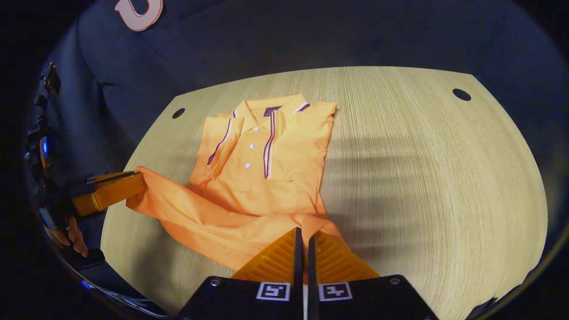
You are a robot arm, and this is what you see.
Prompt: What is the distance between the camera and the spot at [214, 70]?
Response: Depth: 0.528 m.

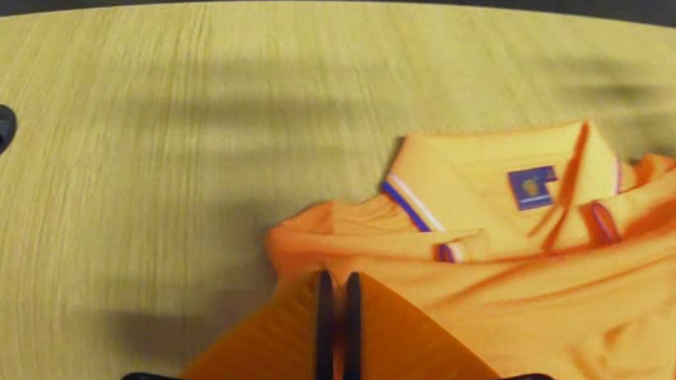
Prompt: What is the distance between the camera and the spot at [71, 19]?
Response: Depth: 0.286 m.

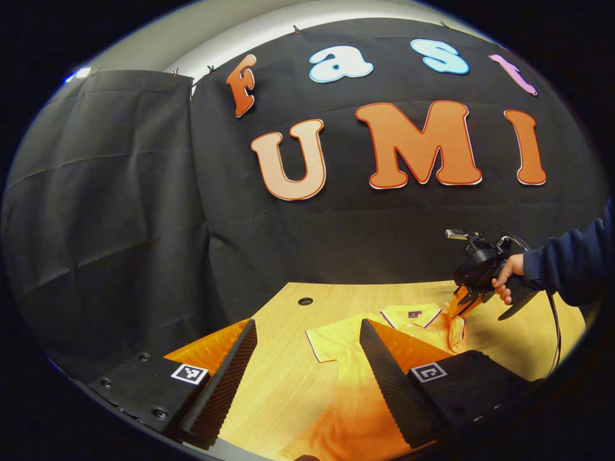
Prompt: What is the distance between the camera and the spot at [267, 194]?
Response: Depth: 0.821 m.

